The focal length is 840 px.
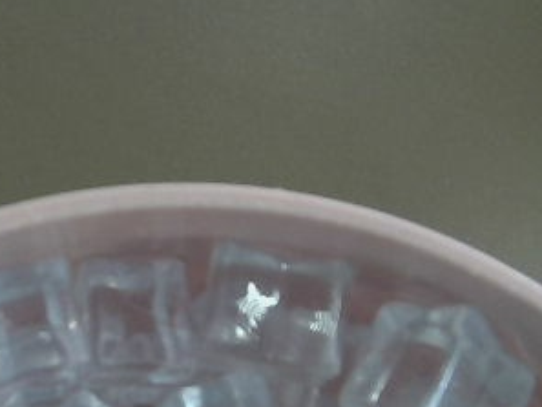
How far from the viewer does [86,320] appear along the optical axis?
0.475 feet

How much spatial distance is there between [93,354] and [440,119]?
127 mm

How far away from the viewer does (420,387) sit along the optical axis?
14.1 cm

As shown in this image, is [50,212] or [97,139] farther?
[97,139]

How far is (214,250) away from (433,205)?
10.4cm

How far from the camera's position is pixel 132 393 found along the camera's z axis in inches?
5.92

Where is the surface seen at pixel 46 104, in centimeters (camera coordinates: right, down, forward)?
(-5.8, -2.6, 21.7)

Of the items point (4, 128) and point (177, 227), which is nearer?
point (177, 227)

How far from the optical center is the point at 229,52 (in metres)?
0.23

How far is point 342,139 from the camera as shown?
0.23m

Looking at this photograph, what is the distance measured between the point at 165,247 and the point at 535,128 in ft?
0.45

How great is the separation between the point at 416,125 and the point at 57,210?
13.6 cm

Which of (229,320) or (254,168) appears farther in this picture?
(254,168)

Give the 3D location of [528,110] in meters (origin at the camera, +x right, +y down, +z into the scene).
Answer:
(0.069, -0.025, 0.240)

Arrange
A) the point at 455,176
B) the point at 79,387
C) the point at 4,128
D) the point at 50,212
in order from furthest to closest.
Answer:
the point at 455,176 > the point at 4,128 > the point at 79,387 > the point at 50,212

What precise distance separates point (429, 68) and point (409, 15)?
0.60 inches

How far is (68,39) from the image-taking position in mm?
220

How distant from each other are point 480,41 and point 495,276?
0.13m

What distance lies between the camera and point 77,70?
0.22 metres

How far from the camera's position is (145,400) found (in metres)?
0.15

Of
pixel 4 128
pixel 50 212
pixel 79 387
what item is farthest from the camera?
pixel 4 128

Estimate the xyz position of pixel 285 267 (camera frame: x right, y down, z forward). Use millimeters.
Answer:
(2, 11, 145)

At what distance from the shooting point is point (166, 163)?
0.724 feet
